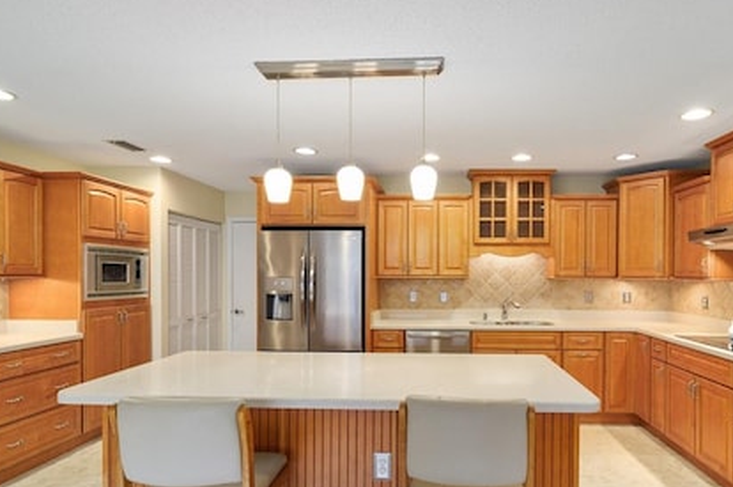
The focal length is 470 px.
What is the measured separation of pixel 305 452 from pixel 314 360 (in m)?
0.55

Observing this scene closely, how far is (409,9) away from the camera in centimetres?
184

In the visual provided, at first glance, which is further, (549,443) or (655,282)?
(655,282)

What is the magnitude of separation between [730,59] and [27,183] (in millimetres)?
4572

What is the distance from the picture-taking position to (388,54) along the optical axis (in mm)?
2206

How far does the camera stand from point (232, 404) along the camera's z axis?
153 centimetres

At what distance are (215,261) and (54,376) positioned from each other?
8.28 feet

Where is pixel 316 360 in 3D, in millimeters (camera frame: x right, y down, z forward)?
(-250, 624, 2481)

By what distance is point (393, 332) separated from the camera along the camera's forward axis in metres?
4.27

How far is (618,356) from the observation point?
3.89m

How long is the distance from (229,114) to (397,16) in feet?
5.21

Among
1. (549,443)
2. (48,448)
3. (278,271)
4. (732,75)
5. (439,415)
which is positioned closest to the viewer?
(439,415)

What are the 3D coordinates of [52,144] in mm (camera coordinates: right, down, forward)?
(-2436, -756, 4140)

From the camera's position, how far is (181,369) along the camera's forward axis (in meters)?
2.30

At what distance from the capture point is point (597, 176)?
461 centimetres

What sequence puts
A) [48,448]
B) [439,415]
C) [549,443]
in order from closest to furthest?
1. [439,415]
2. [549,443]
3. [48,448]

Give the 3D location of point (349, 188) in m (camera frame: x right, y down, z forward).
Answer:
(-0.06, -0.24, 2.17)

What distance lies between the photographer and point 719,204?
3094 mm

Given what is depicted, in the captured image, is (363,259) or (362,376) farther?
(363,259)

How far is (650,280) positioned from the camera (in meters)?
4.42

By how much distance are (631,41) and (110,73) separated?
2484 millimetres

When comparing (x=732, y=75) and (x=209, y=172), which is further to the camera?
(x=209, y=172)

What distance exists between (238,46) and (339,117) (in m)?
0.99
